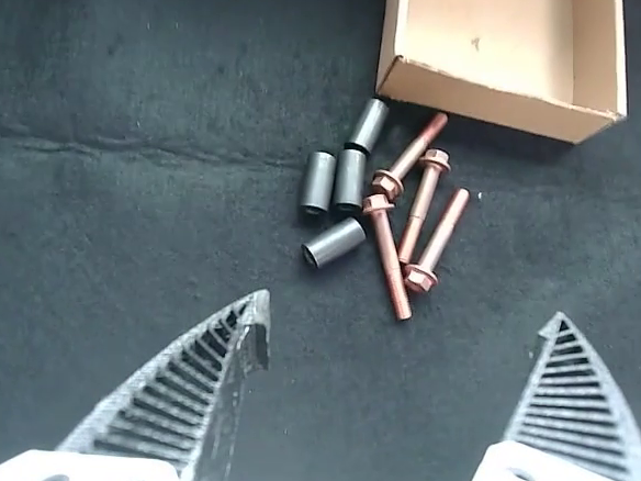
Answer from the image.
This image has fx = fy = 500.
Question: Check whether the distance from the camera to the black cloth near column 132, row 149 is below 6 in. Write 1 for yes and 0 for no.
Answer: 0

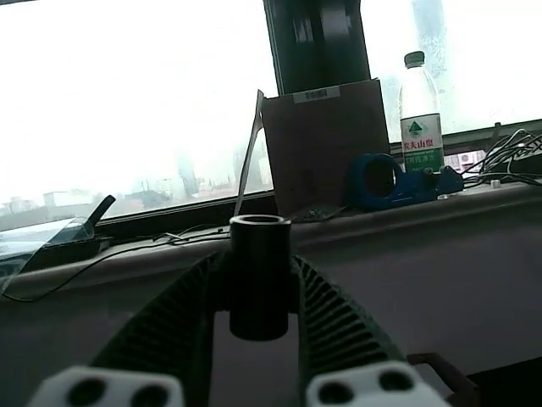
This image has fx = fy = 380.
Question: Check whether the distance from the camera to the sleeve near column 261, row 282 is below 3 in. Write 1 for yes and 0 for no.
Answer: 0

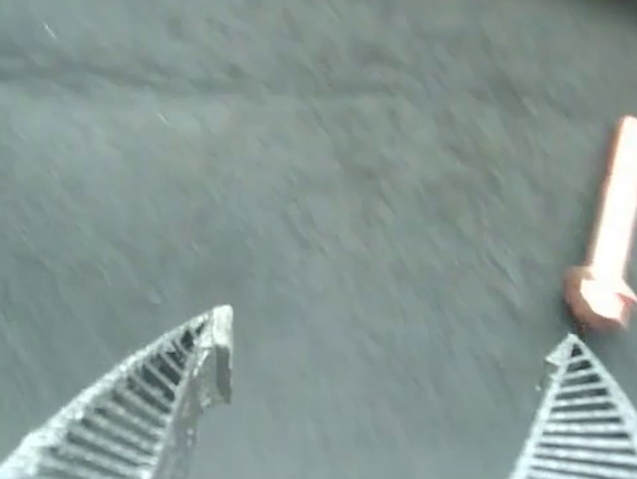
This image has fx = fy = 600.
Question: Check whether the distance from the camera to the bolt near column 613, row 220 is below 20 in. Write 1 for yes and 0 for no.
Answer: 1

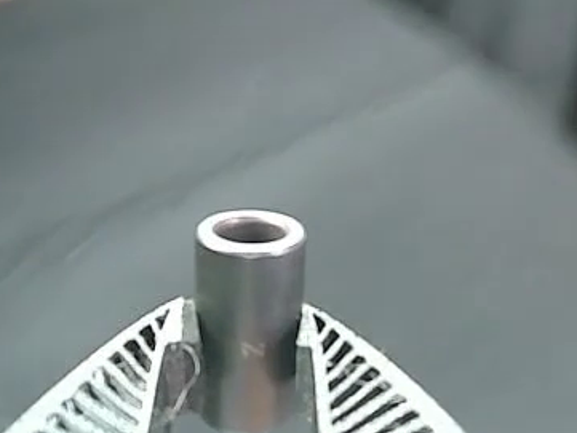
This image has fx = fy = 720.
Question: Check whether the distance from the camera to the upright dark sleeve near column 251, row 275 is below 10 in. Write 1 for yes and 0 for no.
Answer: 1

